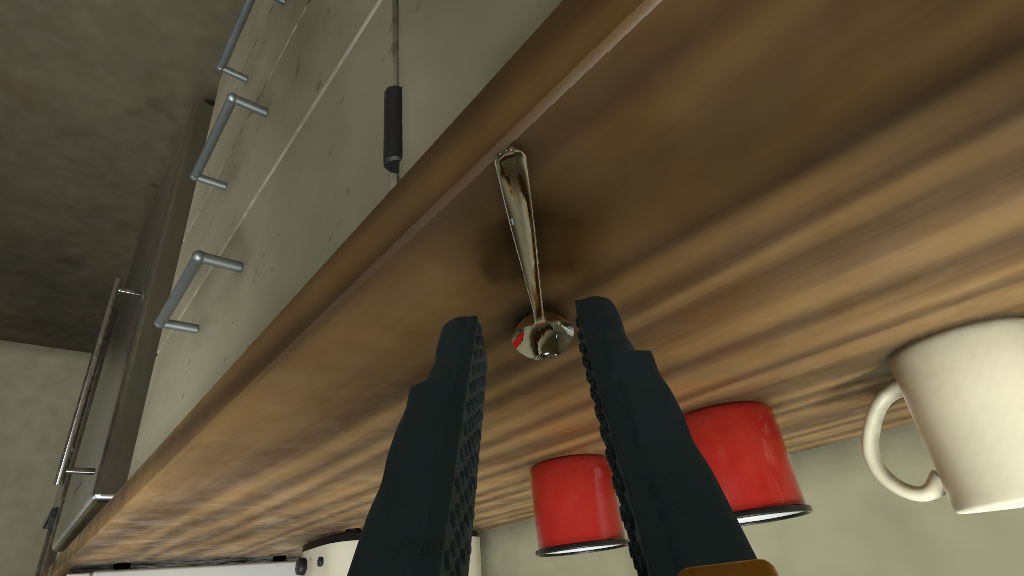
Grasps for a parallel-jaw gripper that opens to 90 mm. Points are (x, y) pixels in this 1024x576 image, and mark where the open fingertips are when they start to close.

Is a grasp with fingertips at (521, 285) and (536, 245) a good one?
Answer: No

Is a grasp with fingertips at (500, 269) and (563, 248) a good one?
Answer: Yes

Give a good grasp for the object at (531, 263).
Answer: [[491, 271], [565, 261]]

